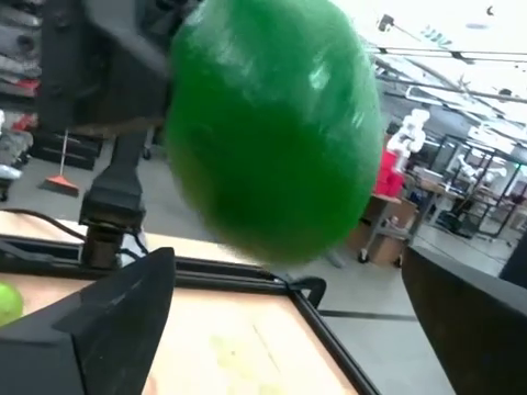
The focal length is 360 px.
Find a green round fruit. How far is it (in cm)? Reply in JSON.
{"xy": [276, 133], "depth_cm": 7.8}
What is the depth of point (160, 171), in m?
4.005
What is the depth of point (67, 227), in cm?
62.2
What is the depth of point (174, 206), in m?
3.218
